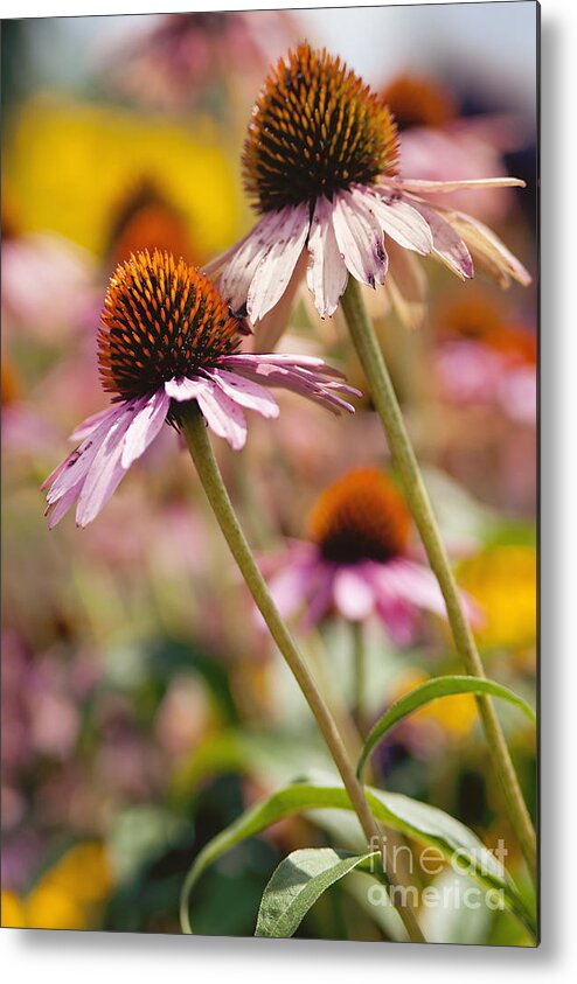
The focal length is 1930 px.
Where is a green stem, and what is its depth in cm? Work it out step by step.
Location: (436, 552)
Edge pixels: (352, 277), (534, 874)
Apparent size = sqrt((534 - 352)^2 + (874 - 277)^2) = 624 px
Real size: about 13.0 cm
Distance = focal length * real size / apparent size = 1930 * 13.0 / 624 = 40.2 cm
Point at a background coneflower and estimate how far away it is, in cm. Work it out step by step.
Location: (357, 559)
Edge pixels: (332, 484), (400, 643)
Apparent size = sqrt((400 - 332)^2 + (643 - 484)^2) = 173 px
Real size: about 4.5 cm
Distance = focal length * real size / apparent size = 1930 * 4.5 / 173 = 50.2 cm
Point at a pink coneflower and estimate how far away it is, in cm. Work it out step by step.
Location: (340, 194)
Edge pixels: (249, 128), (525, 283)
Apparent size = sqrt((525 - 249)^2 + (283 - 128)^2) = 317 px
Real size: about 6.8 cm
Distance = focal length * real size / apparent size = 1930 * 6.8 / 317 = 41.4 cm
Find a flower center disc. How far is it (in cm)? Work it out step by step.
Location: (315, 132)
Edge pixels: (255, 197), (362, 81)
Apparent size = sqrt((362 - 255)^2 + (197 - 81)^2) = 158 px
Real size: about 3.5 cm
Distance = focal length * real size / apparent size = 1930 * 3.5 / 158 = 42.8 cm
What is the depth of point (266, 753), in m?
0.523
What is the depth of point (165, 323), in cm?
39.1
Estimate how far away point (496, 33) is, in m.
0.504
